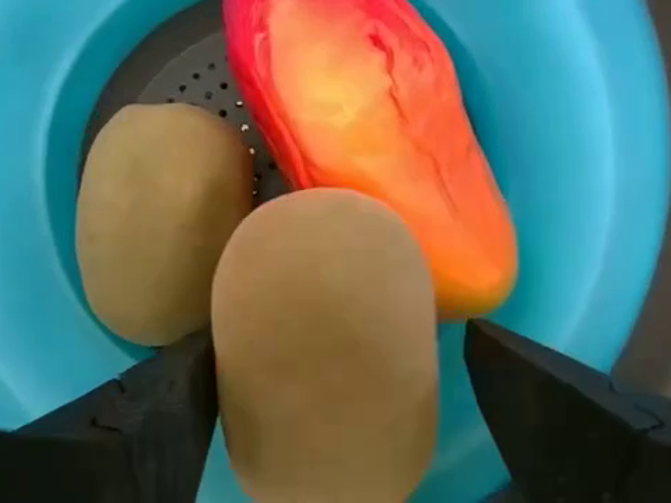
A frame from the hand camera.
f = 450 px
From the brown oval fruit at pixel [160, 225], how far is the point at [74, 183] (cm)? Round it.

5 centimetres

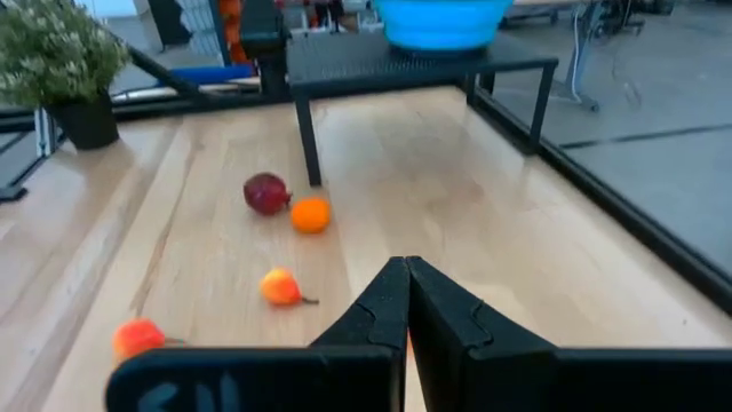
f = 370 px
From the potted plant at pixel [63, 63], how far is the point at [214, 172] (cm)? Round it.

24 centimetres

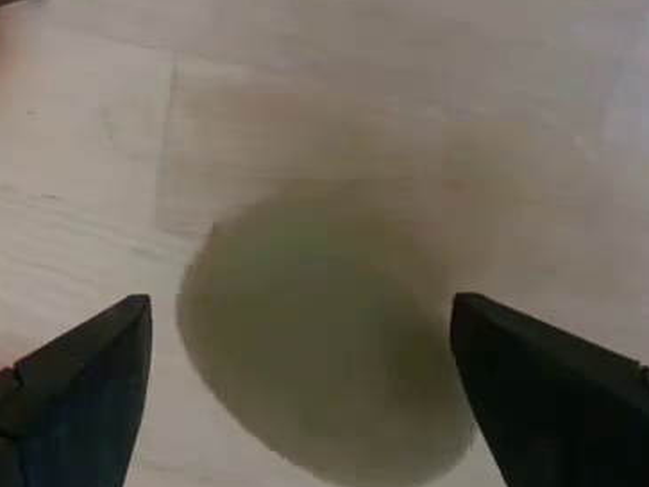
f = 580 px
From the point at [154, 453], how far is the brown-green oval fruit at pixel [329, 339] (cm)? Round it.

7 centimetres

